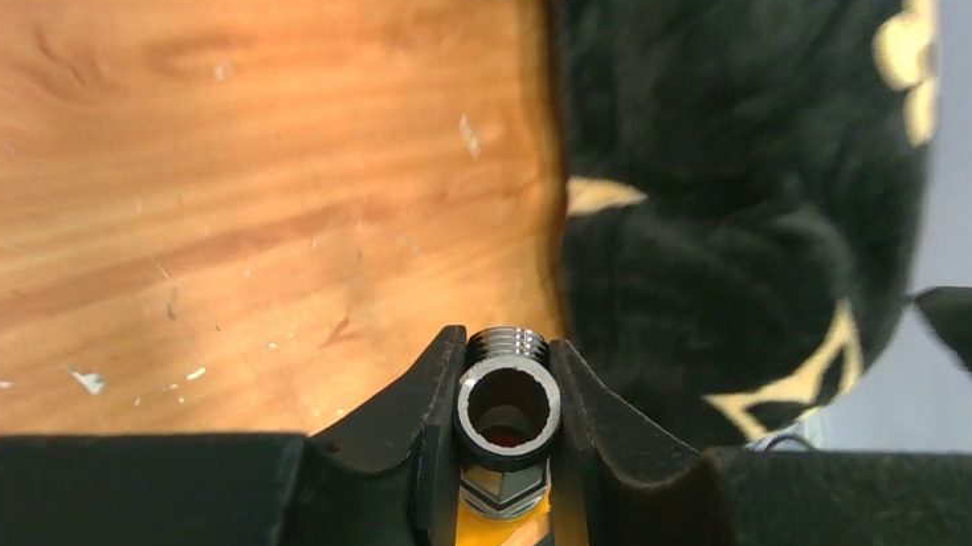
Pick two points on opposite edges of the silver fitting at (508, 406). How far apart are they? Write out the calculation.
Real size ≈ 4.7 cm
Endpoints: (508, 327), (508, 518)
Size in pixels = 518 - 327 = 191 px
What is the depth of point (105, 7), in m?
0.256
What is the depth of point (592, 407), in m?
0.094
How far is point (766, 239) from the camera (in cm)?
34.4
